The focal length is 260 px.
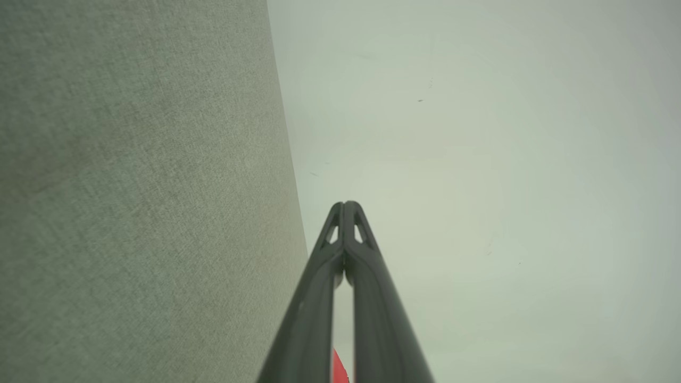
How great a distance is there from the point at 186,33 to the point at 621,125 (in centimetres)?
76.3

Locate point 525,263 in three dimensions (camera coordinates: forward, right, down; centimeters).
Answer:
(65.9, 48.3, 15.5)

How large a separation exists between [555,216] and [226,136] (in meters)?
0.72

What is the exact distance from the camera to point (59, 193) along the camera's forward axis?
4.71 inches

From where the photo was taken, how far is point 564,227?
0.61 metres

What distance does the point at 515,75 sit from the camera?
473mm

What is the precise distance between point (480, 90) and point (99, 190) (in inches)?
23.14

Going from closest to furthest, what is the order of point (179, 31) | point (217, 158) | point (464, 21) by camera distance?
point (179, 31) < point (217, 158) < point (464, 21)

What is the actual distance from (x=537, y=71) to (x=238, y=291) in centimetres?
62.6

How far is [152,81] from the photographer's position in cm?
17.4

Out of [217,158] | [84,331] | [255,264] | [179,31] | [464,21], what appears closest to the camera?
[84,331]

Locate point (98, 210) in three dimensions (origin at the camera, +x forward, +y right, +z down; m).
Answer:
(0.139, -0.137, 0.004)

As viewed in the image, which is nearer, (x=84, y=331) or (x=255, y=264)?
(x=84, y=331)

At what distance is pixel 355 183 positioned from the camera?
0.61 m

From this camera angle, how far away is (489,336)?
779 millimetres

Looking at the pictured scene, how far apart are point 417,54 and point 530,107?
0.25 metres

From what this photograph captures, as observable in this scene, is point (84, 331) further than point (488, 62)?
No

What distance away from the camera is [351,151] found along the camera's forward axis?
1.916 ft

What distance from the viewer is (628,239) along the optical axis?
60.2 cm

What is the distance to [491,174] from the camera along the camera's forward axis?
56.5 centimetres

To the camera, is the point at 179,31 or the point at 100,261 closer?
the point at 100,261

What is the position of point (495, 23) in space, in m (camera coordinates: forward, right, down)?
(0.449, 0.280, -0.328)
